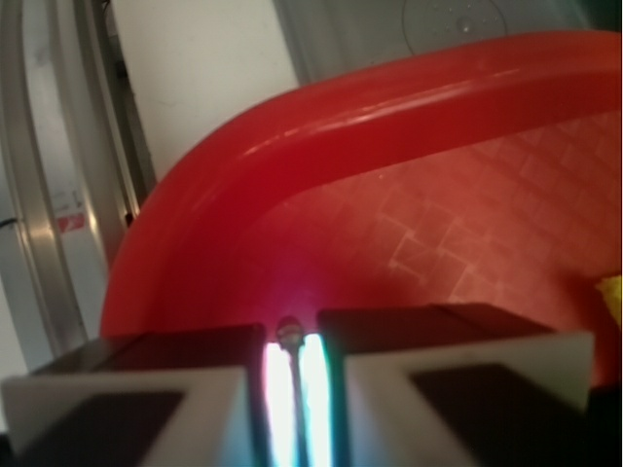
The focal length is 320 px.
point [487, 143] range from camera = 7.9 cm
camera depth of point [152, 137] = 8.2 cm
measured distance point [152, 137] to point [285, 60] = 4.0 cm
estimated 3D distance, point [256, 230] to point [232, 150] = 2.1 cm
